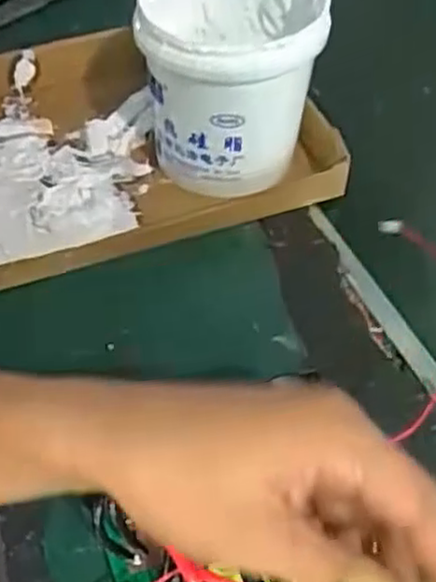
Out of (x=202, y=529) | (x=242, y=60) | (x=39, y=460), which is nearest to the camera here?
(x=202, y=529)

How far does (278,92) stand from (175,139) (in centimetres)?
8.2

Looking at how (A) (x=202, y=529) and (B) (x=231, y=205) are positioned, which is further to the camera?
(B) (x=231, y=205)

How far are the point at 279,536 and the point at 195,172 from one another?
1.169 ft

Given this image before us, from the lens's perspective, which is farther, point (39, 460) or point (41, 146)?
point (41, 146)

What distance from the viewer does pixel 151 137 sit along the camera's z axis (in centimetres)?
57.9

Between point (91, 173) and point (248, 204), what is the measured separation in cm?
13.0

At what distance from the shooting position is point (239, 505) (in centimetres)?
20.9

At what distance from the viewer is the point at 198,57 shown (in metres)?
0.452

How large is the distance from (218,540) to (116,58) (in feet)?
1.633

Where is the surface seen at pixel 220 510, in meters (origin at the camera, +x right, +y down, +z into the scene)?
(0.001, 0.069, 0.210)

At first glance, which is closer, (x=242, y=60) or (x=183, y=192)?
(x=242, y=60)

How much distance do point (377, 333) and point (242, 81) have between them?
183 millimetres

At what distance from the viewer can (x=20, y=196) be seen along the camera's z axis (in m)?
0.530

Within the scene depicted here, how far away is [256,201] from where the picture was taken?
0.511 m

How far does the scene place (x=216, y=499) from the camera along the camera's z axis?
0.209 meters

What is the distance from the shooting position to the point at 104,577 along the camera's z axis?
342 mm

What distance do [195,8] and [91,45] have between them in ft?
0.386

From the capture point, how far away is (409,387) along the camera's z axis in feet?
1.444

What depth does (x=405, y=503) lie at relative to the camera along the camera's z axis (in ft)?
0.712

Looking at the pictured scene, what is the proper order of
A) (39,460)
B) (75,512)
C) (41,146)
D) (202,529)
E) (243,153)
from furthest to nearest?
(41,146) > (243,153) > (75,512) > (39,460) > (202,529)

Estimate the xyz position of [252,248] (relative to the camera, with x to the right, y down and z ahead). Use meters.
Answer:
(0.024, -0.028, 0.519)

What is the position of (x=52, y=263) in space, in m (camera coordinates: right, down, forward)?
(-0.111, -0.017, 0.466)
